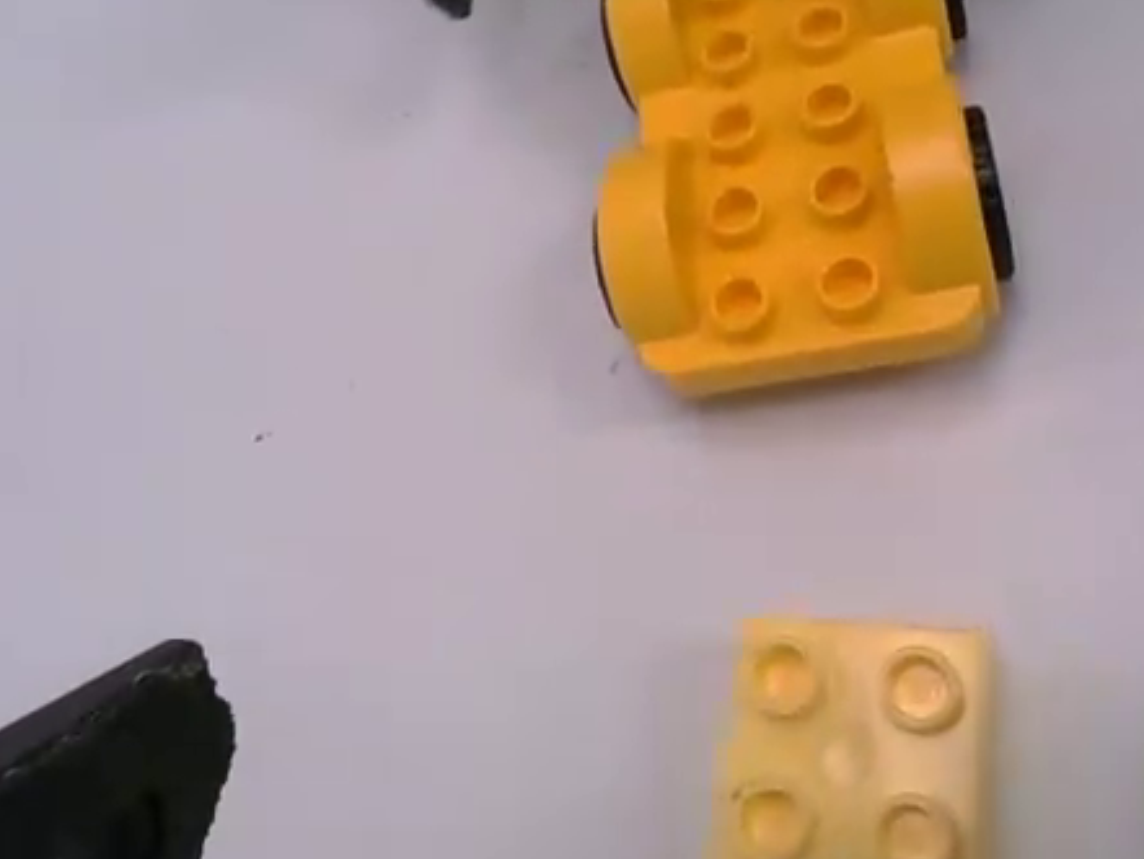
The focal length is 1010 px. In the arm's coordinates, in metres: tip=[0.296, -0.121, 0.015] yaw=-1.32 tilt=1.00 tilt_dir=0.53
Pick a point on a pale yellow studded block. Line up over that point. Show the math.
Pale yellow studded block: at (850, 824)
Spot straight below the gripper: (812, 739)
Gap right in the image: about 0.005 m
Gap up in the image: about -0.009 m
Image right, in the arm's axes = (cos(yaw), sin(yaw)) = (cos(-1.32), sin(-1.32)) = (0.248, -0.969)
Image up, in the arm's axes = (-sin(yaw), cos(yaw)) = (0.969, 0.248)
Move = gap right * image right + gap up * image up = 0.005 * (0.248, -0.969) + (-0.009) * (0.969, 0.248) = (-0.007, -0.007) m
New position = tip + move = (0.296, -0.121) + (-0.007, -0.007) = (0.289, -0.128) m
Length of the move = sqrt((-0.007)^2 + (-0.007)^2) = 0.010 m
Lined up to begin with (within 0.02 m)? 0.010 < 0.02, so yes
